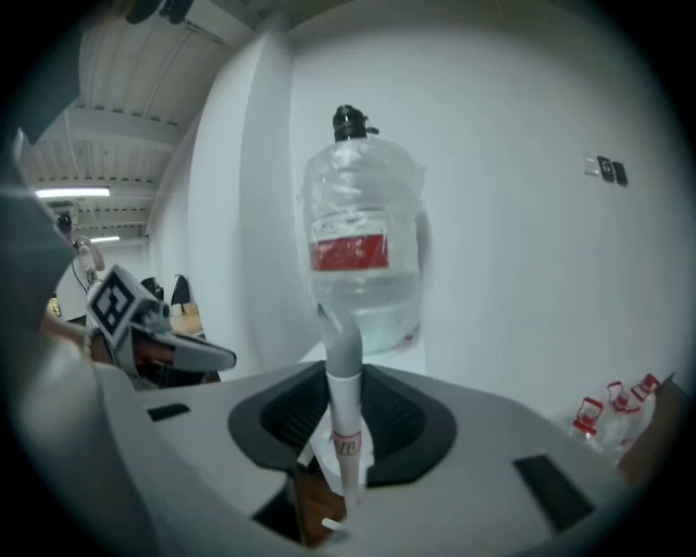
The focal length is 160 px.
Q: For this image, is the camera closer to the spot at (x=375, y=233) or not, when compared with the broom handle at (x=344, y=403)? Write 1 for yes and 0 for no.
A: 0
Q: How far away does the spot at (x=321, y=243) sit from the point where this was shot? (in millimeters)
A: The spot at (x=321, y=243) is at a depth of 297mm.
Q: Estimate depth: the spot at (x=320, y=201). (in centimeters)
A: Relative to the camera, the spot at (x=320, y=201) sits at a depth of 28.3cm.
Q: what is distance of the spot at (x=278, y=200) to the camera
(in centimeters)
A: The camera sees the spot at (x=278, y=200) at a depth of 54.4cm.
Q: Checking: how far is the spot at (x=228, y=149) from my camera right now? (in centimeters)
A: From where the picture was taken, the spot at (x=228, y=149) is about 40.0cm away.
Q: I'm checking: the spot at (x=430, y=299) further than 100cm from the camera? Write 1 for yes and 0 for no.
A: 0
